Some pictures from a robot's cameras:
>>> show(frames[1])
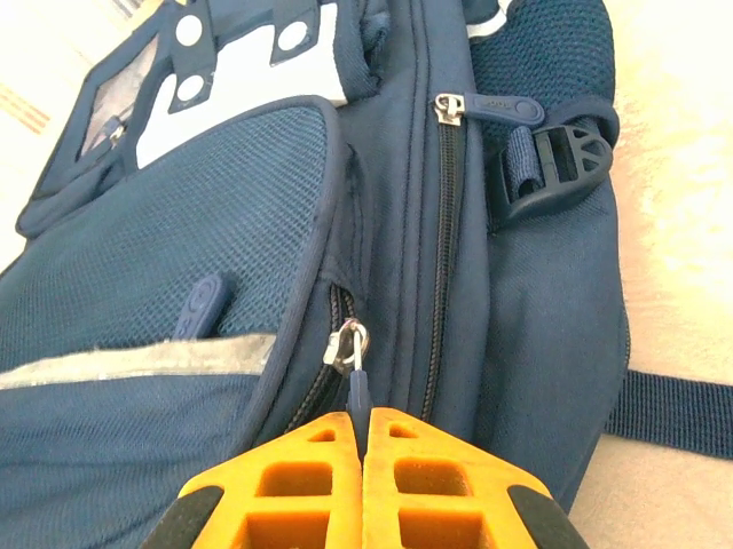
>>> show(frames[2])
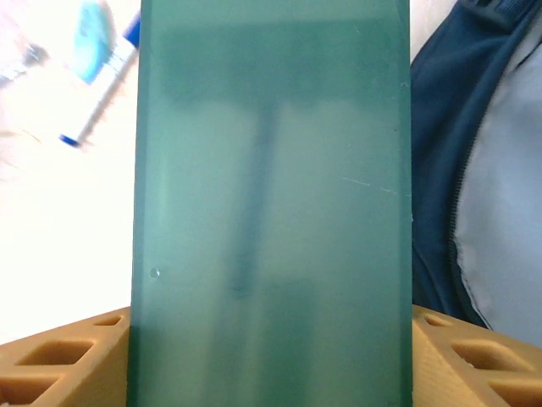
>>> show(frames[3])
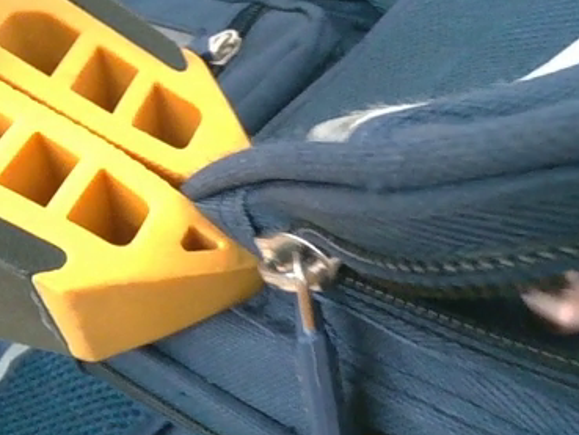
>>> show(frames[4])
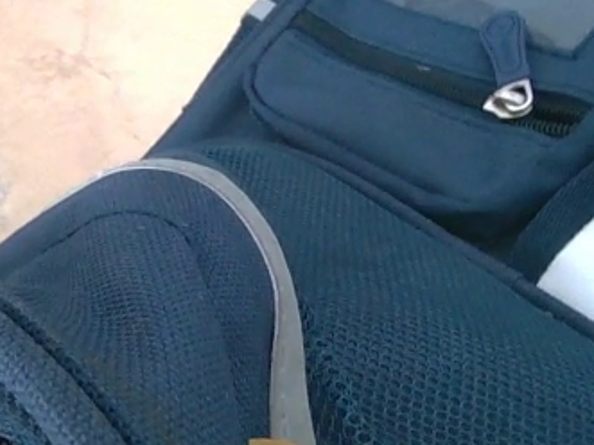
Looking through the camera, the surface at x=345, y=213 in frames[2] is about 0.073 m away.
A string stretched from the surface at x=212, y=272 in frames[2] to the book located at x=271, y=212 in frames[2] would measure 0.019 m.
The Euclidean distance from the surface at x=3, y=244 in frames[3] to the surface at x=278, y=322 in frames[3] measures 0.040 m.
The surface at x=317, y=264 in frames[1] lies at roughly 0.098 m from the camera.
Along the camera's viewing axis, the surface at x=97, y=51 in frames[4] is 0.447 m out.
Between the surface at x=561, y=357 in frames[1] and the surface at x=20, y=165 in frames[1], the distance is 0.663 m.
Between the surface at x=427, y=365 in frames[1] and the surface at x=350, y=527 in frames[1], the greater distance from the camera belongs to the surface at x=427, y=365 in frames[1].
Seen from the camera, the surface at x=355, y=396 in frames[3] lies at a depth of 0.093 m.
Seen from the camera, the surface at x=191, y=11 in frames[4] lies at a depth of 0.419 m.
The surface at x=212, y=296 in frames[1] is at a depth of 0.102 m.
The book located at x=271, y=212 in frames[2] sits 0.073 m from the camera.
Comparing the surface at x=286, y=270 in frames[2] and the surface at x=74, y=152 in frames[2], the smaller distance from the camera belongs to the surface at x=286, y=270 in frames[2].
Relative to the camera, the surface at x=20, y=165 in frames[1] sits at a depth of 0.550 m.
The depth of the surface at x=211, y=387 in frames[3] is 0.110 m.
